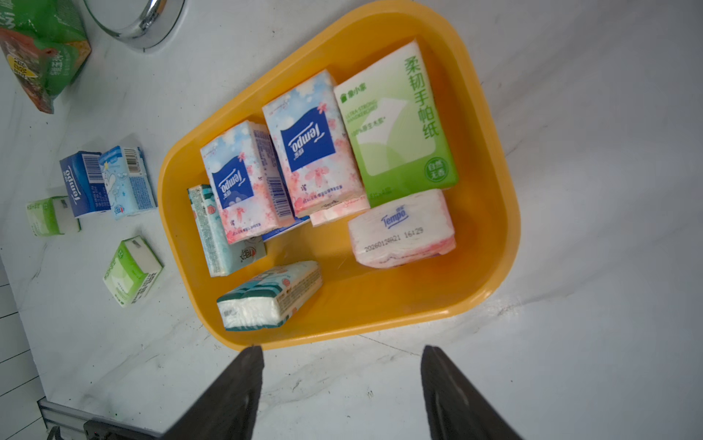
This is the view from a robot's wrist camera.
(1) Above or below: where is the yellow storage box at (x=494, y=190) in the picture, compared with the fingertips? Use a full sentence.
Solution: The yellow storage box at (x=494, y=190) appears above the fingertips in the picture.
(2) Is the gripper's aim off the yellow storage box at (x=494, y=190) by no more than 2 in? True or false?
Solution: False
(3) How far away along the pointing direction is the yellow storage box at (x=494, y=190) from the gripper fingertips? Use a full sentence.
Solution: Measured along the approach axis, the fingertips are short of the yellow storage box at (x=494, y=190) by 6 cm.
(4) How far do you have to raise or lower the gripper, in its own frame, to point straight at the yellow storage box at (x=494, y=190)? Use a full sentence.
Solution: The TCP, moving up or down in the tool frame to center on the yellow storage box at (x=494, y=190), needs to go 4 cm up.
